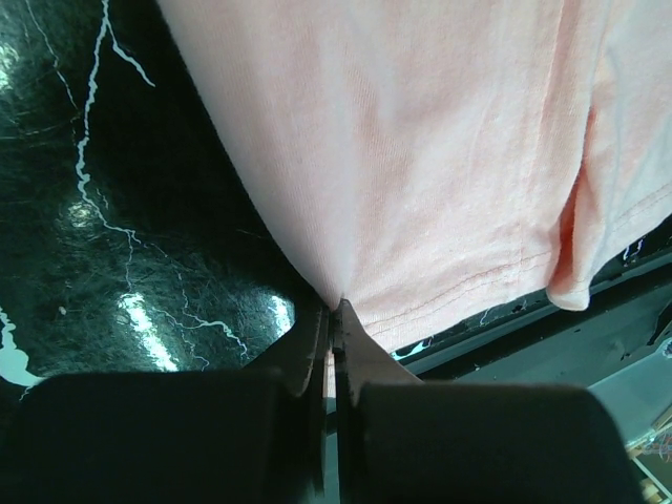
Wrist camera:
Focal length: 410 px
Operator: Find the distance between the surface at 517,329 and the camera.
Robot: 22.9 centimetres
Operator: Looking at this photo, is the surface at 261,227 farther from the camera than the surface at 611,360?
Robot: no
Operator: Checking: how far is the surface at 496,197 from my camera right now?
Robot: 14.5 centimetres
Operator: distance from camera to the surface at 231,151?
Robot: 9.6 centimetres
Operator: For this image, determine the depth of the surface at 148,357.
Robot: 12.8 centimetres
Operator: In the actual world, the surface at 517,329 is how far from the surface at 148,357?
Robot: 19.0 centimetres
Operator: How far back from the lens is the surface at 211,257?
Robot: 11.5 centimetres
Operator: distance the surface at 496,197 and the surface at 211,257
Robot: 9.9 centimetres
